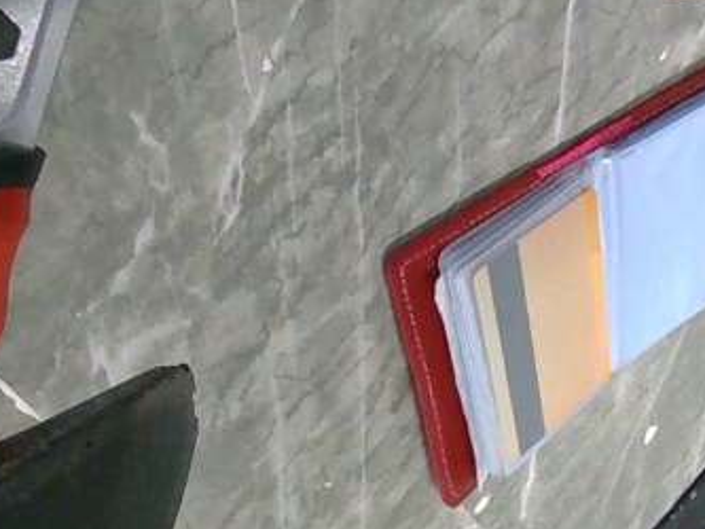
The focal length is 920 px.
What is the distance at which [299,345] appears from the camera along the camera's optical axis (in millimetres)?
248

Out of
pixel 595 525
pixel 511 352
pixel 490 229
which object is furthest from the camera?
pixel 595 525

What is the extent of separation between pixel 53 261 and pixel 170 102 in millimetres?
40

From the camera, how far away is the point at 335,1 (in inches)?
8.35

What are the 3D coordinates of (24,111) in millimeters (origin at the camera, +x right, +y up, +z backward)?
(-57, 27, -172)

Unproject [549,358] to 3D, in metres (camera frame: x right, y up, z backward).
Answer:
(0.066, -0.031, -0.298)

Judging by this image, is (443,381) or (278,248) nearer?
(278,248)

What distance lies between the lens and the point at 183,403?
0.152 m

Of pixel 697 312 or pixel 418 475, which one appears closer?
pixel 418 475

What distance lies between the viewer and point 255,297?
23.3 centimetres

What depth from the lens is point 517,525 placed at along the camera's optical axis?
35.8 centimetres

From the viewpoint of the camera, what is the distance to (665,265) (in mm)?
322

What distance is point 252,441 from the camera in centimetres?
25.2

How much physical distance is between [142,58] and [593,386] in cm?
20.3

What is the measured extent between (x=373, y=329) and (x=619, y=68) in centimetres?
11.4

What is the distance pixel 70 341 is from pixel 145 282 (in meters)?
0.020

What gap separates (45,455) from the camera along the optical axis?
109mm

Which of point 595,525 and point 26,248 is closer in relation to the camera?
point 26,248

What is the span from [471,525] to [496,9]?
19.1 cm

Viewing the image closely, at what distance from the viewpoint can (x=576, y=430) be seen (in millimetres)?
356

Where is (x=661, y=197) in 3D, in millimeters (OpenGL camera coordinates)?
(107, 23, -304)

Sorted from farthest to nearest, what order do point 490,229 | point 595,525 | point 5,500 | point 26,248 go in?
point 595,525 > point 490,229 > point 26,248 > point 5,500
